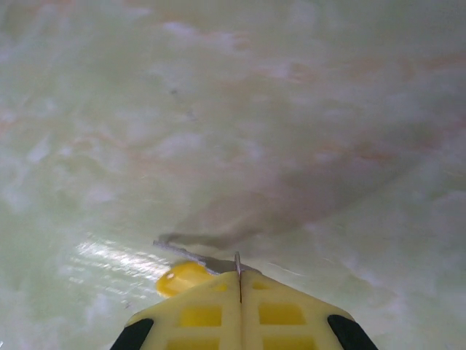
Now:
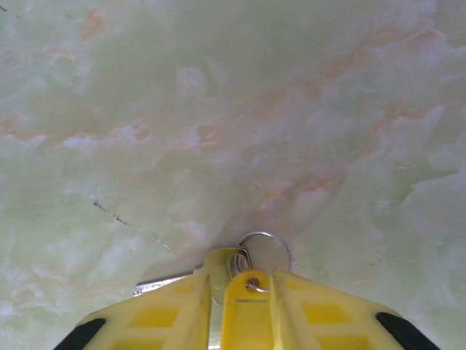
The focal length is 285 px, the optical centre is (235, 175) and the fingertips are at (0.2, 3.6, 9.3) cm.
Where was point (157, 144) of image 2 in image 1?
[249, 62]
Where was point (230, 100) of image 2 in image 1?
[330, 50]
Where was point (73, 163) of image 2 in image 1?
[166, 47]
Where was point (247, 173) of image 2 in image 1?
[318, 122]
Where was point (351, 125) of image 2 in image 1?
[425, 118]
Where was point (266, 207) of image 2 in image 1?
[321, 157]
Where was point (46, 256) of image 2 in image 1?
[114, 119]
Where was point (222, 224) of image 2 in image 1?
[278, 155]
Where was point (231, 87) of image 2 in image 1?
[336, 37]
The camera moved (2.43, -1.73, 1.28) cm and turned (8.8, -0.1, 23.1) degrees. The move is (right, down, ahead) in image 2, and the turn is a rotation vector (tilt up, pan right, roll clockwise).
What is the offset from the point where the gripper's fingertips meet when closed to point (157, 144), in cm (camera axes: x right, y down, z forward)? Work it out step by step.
Match in image 1: (249, 62)
Lens distortion: small
Corrected for the turn = (249, 62) rotated by (-8.8, 0.1, -23.1) degrees = (214, 112)
Parallax in x = 214 − 157 = 57 px
Pixels from centre = 214 − 235 = -21 px
Depth = (focal length × move right − pixels from centre × move ahead) / parallax = (285 × 2.43 − (-21) × 1.28) / 57 = (692.55 − (-26.88)) / 57 = 719.43 / 57 = 12.6 cm
Right of the camera = (x − centre x) × depth / focal length = (157 − 235) × 12.6 / 285 = -3.4 cm
Down from the camera = (y − centre y) × depth / focal length = (144 − 175) × 12.6 / 285 = -1.4 cm
Offset = (right, down, depth) − fingertips = (-3.4, -1.4, 12.6) − (0.2, 3.6, 9.3) = (-3.6, -5.0, 3.3) cm
Between the fingers? no
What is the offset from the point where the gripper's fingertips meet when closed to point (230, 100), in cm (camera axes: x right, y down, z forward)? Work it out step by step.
Match in image 1: (330, 50)
Lens distortion: small
Corrected for the turn = (330, 50) rotated by (-8.8, 0.1, -23.1) degrees = (280, 73)
Parallax in x = 280 − 230 = 50 px
Pixels from centre = 280 − 235 = 45 px
Depth = (focal length × move right − pixels from centre × move ahead) / parallax = (285 × 2.43 − 45 × 1.28) / 50 = (692.55 − 57.6) / 50 = 634.95 / 50 = 12.7 cm
Right of the camera = (x − centre x) × depth / focal length = (230 − 235) × 12.7 / 285 = -0.2 cm
Down from the camera = (y − centre y) × depth / focal length = (100 − 175) × 12.7 / 285 = -3.3 cm
Offset = (right, down, depth) − fingertips = (-0.2, -3.3, 12.7) − (0.2, 3.6, 9.3) = (-0.4, -6.9, 3.4) cm
Between the fingers? no
